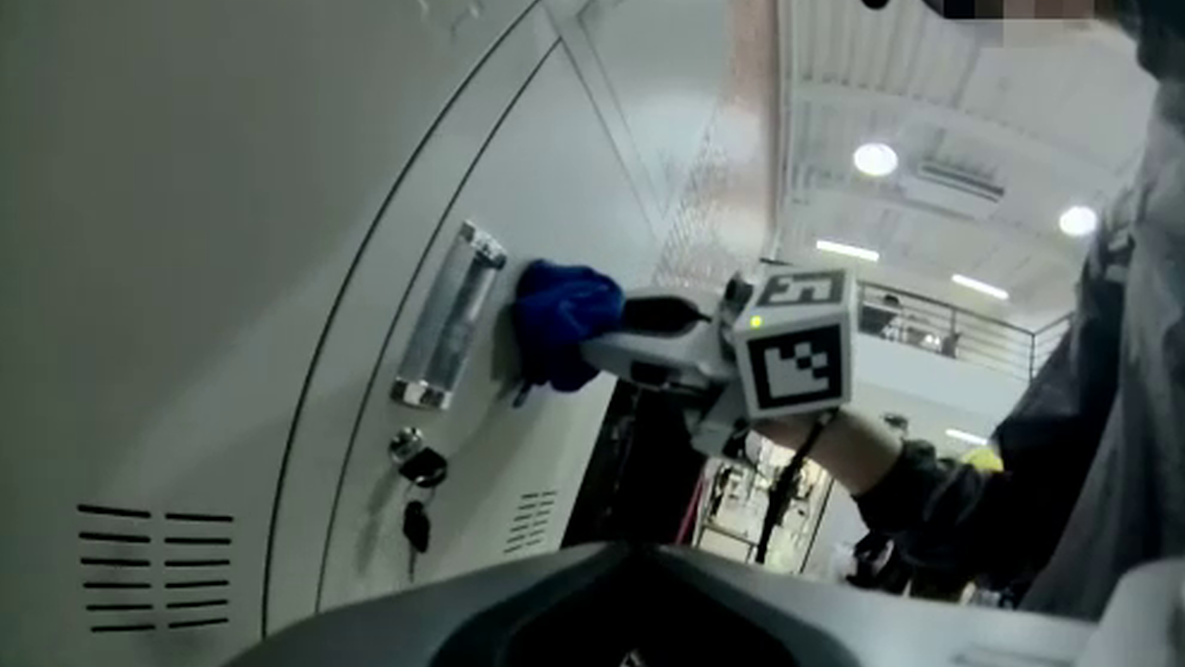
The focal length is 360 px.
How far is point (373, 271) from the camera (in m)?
0.142
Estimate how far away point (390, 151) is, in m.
0.128
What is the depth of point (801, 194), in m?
4.109
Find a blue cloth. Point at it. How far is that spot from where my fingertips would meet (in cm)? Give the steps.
Where the fingertips would meet: pixel (656, 543), depth: about 11.0 cm
Blue cloth: pixel (565, 307), depth: about 23.8 cm
Forward = object depth - fingertip depth = 23.8 - 11.0 = 12.8 cm
Right of the fingertips: about -5.3 cm
Down from the fingertips: about -10.0 cm
Distance = sqrt(forward^2 + right^2 + down^2) = sqrt(12.8^2 + (-5.3)^2 + (-10.0)^2) = 17.1 cm
